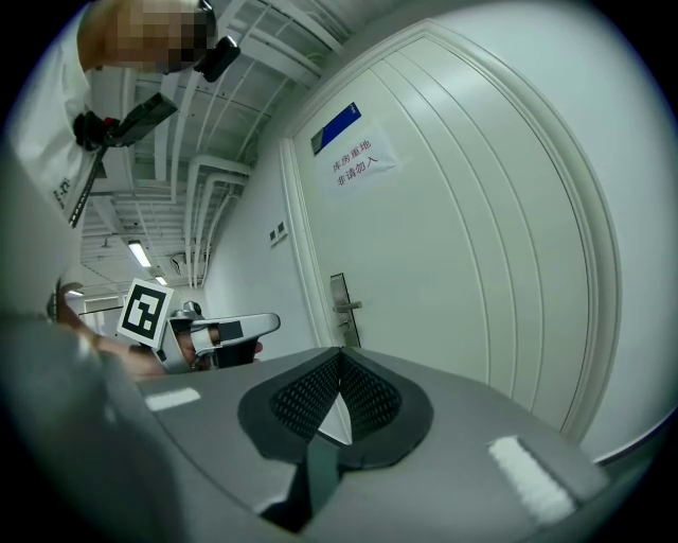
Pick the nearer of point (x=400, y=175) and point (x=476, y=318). point (x=476, y=318)
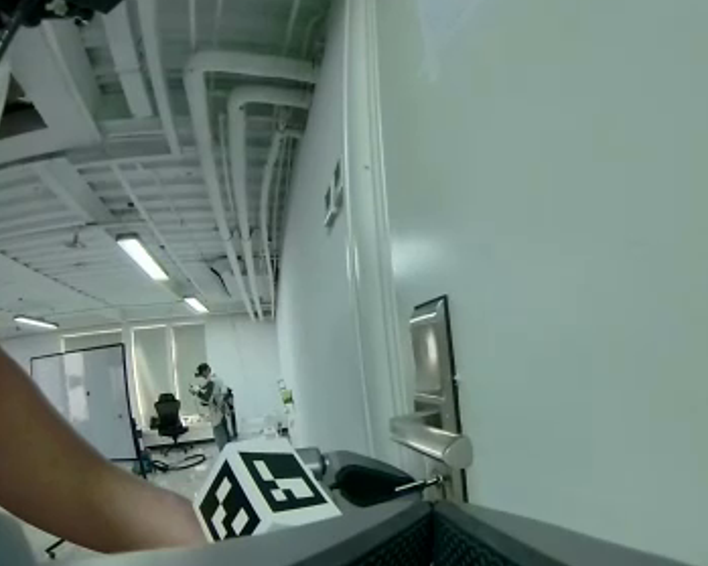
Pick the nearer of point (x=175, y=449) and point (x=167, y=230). point (x=167, y=230)
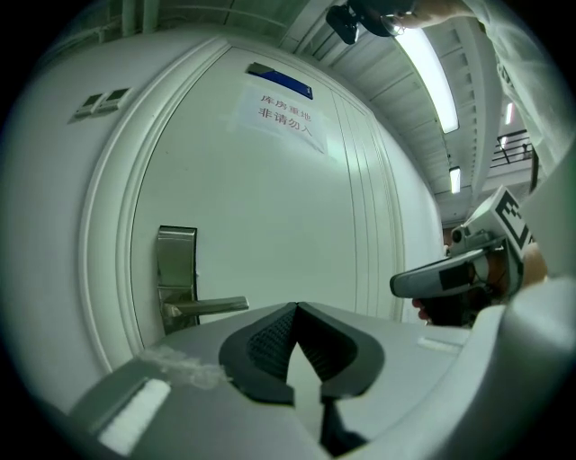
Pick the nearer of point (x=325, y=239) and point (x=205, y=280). point (x=205, y=280)
